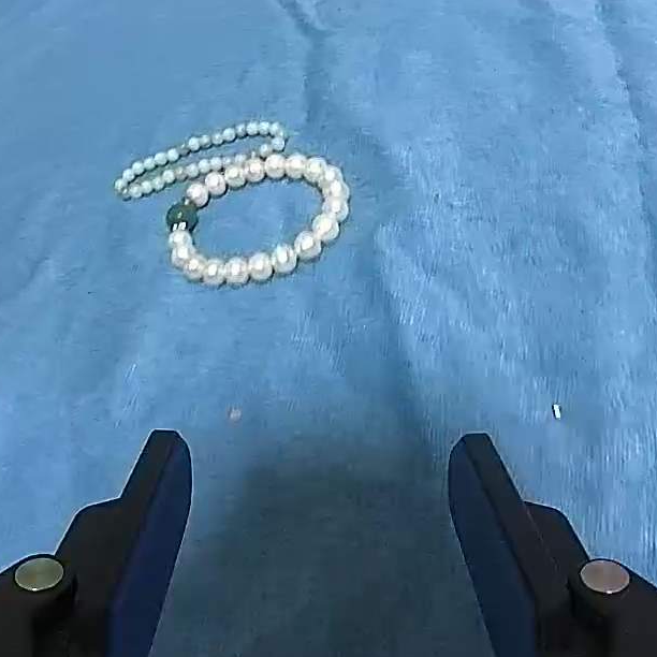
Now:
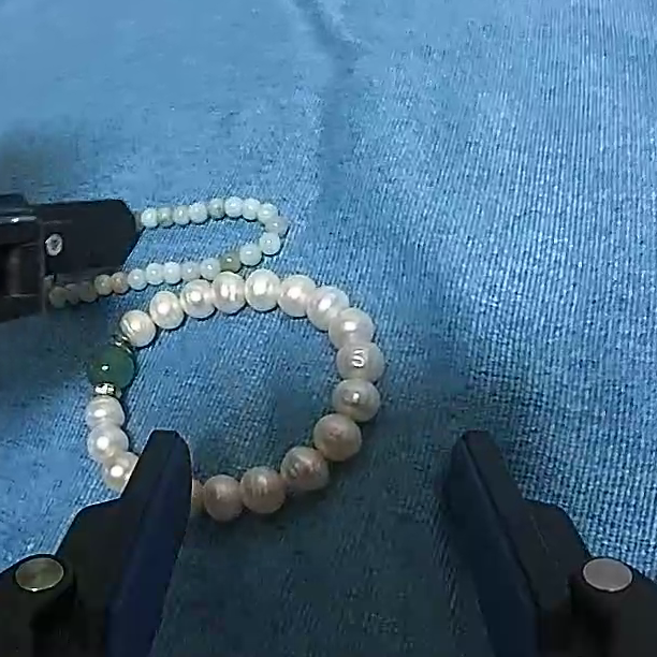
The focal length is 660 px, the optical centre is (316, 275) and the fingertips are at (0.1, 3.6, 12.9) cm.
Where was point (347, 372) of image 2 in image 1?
[329, 199]
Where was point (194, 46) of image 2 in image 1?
[209, 33]
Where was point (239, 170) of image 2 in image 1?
[253, 107]
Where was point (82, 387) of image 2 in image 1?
[161, 234]
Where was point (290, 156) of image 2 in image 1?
[286, 95]
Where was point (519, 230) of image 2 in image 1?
[427, 121]
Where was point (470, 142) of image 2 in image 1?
[399, 79]
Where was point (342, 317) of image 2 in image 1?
[324, 171]
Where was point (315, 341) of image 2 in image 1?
[309, 190]
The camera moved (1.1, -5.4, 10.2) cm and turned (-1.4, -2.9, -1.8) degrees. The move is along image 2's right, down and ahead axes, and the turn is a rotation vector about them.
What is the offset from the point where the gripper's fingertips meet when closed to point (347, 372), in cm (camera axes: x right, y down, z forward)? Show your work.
In image 1: (329, 199)
Lens distortion: small
With the camera's turn undone = (329, 199) rotated by (1.4, 2.9, 1.8) degrees = (365, 183)
Shift in y = 183 − 372 = -189 px
Pixels from centre = 183 − 275 = -92 px
Depth = (focal length × move down − pixels from centre × move ahead) ÷ shift = (660 × (-5.4) − (-92) × 10.2) ÷ (-189) = (-3564 − (-938.4)) ÷ (-189) = -2625.6 ÷ (-189) = 13.9 cm
Right of the camera = (x − centre x) × depth ÷ focal length = (347 − 316) × 13.9 ÷ 660 = 0.7 cm
Down from the camera = (y − centre y) × depth ÷ focal length = (372 − 275) × 13.9 ÷ 660 = 2.0 cm
From the fingertips = (right, down, depth) − fingertips = (0.7, 2.0, 13.9) − (0.1, 3.6, 12.9) = (0.6, -1.6, 1.0) cm
If I closed now, would that point be between the fingertips? maybe
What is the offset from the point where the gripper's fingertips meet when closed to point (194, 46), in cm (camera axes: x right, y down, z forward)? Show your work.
In image 1: (209, 33)
Lens distortion: large, but it has little effect on this depth
With the camera's turn undone = (209, 33) rotated by (1.4, 2.9, 1.8) degrees = (250, 13)
Shift in x = 250 − 194 = 56 px
Pixels from centre = 250 − 316 = -66 px
Depth = (focal length × move right − pixels from centre × move ahead) ÷ shift = (660 × 1.1 − (-66) × 10.2) ÷ 56 = (726 − (-673.2)) ÷ 56 = 1399.2 ÷ 56 = 25.0 cm
Right of the camera ≈ -4.9 cm
Down from the camera ≈ -9.1 cm
From the fingertips = (right, down, depth) − fingertips = (-4.9, -9.1, 25.0) − (0.1, 3.6, 12.9) = (-5.0, -12.7, 12.1) cm
If I closed now, would that point be between the fingertips? no
